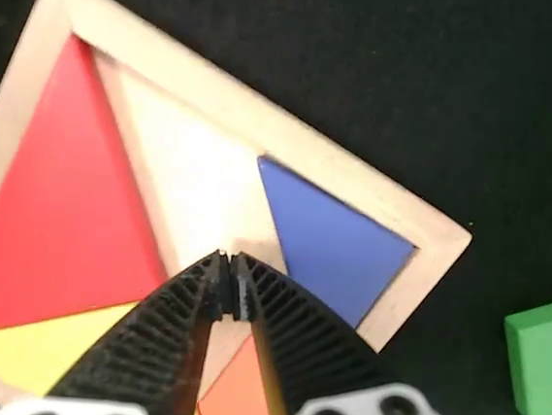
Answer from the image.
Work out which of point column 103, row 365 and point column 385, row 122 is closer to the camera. Point column 103, row 365.
